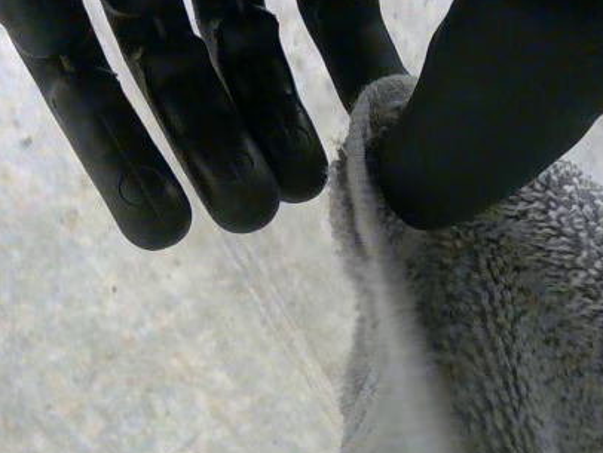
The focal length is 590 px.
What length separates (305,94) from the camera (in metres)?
0.704

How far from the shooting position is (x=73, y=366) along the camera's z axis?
1.868ft

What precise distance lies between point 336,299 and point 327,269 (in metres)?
0.036

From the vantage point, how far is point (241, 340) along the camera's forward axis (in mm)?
632

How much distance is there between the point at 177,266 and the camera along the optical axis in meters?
0.619

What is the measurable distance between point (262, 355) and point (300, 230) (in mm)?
148

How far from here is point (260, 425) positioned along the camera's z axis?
2.050ft

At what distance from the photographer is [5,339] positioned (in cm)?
55.1

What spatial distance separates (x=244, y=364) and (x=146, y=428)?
11.8cm

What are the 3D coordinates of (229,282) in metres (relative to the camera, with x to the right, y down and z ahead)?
(-0.078, 0.062, 0.636)

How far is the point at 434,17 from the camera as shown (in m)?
0.790

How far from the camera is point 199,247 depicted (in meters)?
0.631

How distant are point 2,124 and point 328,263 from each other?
14.71 inches

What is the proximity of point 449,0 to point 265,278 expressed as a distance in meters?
0.468

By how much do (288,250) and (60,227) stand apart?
0.243 metres

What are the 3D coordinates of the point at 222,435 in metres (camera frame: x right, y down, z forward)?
(-0.084, 0.221, 0.609)

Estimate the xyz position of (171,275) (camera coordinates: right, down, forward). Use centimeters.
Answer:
(-13.7, 5.2, 61.6)

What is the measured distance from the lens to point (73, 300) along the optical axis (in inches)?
22.76
